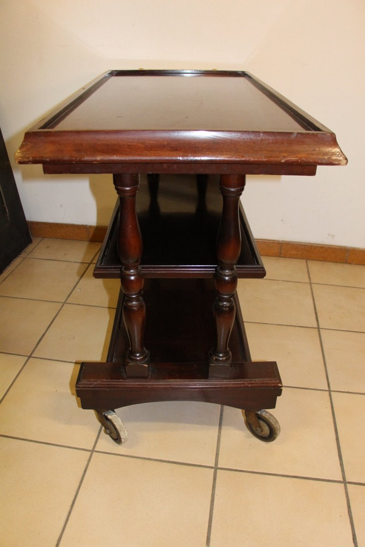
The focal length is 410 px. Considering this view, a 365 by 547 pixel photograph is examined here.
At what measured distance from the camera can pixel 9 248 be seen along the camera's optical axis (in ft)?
5.48

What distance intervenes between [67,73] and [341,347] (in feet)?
4.37

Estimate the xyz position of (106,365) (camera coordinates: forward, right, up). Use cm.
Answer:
(94, -17, -21)

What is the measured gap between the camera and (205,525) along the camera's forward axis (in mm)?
853

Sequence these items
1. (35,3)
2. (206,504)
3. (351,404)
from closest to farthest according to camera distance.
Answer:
(206,504), (351,404), (35,3)

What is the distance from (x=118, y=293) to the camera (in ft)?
5.02

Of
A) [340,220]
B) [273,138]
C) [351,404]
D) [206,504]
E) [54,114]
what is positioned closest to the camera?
[273,138]

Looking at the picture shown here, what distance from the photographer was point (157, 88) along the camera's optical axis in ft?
3.44

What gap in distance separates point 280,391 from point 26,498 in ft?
1.96

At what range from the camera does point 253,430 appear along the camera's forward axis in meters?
1.02

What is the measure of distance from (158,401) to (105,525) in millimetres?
267

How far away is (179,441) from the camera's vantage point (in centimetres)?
102

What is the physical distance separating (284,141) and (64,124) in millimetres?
360

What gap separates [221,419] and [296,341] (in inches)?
15.4

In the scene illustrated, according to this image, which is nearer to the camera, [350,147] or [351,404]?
[351,404]

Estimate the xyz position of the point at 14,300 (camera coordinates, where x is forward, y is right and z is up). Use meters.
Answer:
(1.48, -0.60, -0.10)

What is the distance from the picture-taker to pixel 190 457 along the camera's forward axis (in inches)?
38.7

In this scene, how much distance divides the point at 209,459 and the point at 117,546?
268 millimetres

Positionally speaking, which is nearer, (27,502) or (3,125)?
(27,502)

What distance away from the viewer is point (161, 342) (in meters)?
1.03

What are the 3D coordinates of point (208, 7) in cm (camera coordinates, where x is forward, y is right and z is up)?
(134, 8, 86)

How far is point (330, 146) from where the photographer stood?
2.06 feet

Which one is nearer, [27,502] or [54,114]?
[54,114]
